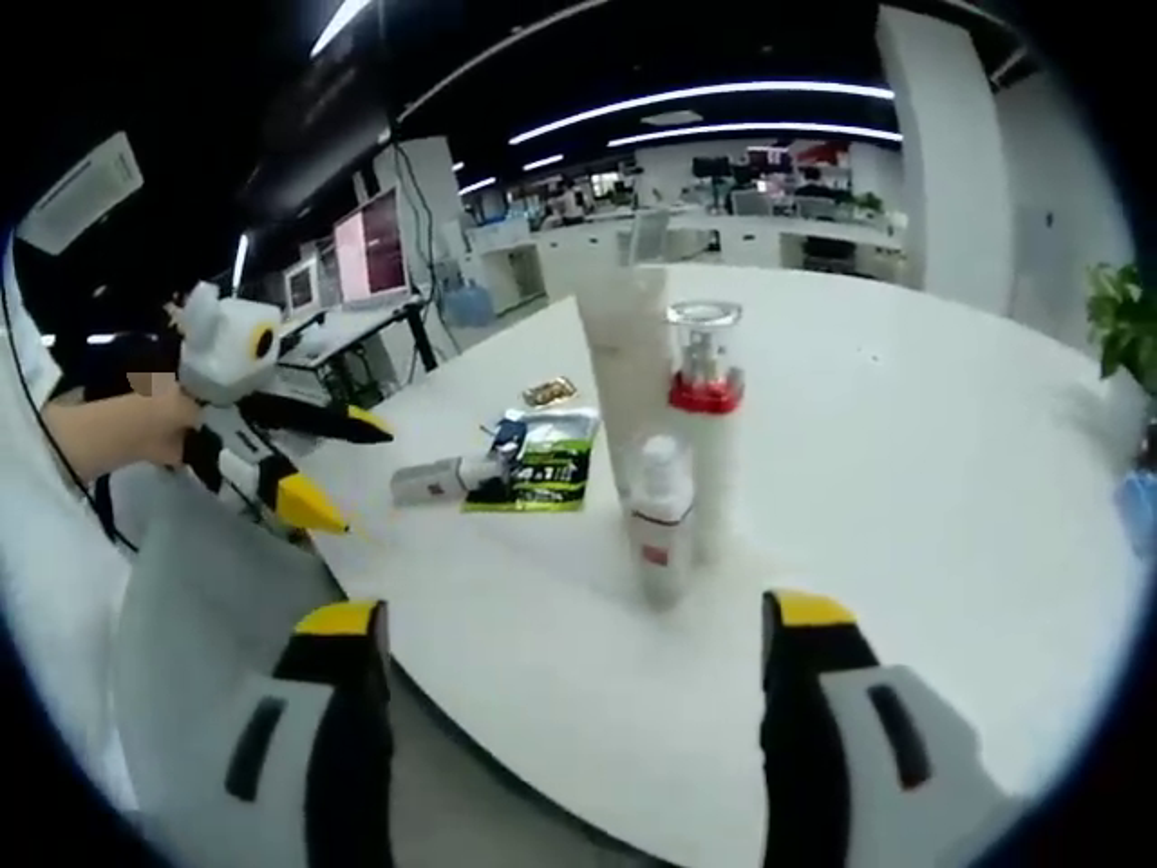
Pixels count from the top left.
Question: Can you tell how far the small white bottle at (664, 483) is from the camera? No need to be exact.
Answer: 17 centimetres.

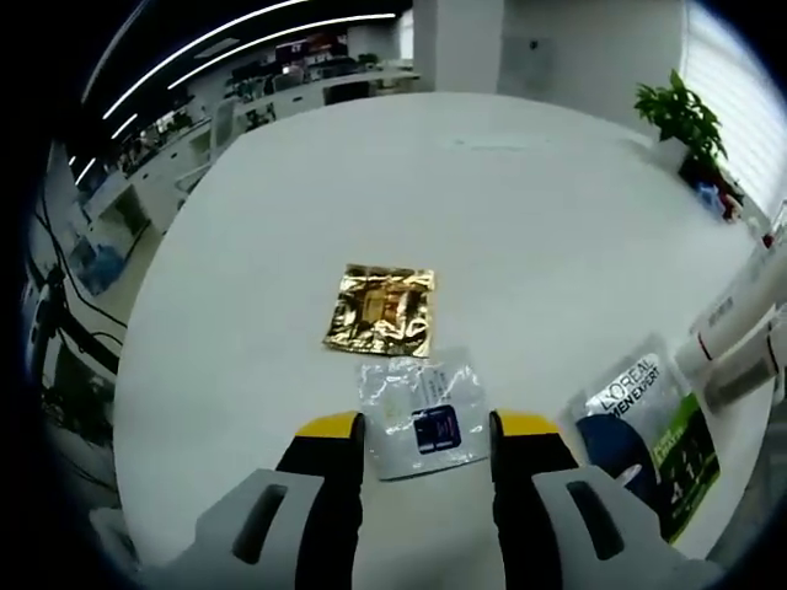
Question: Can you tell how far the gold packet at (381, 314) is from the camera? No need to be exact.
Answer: 16 centimetres.

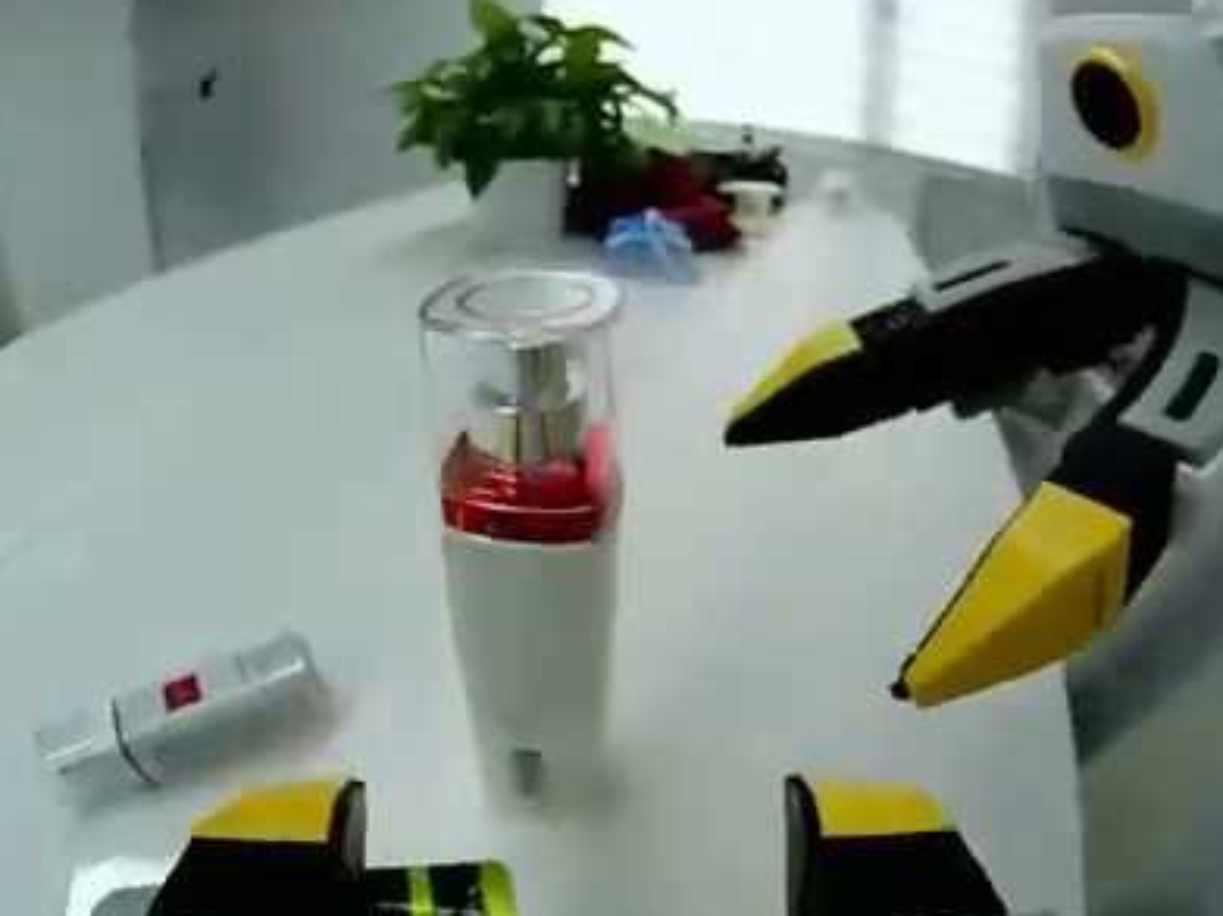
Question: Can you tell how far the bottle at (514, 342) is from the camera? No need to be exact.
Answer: 12 centimetres.

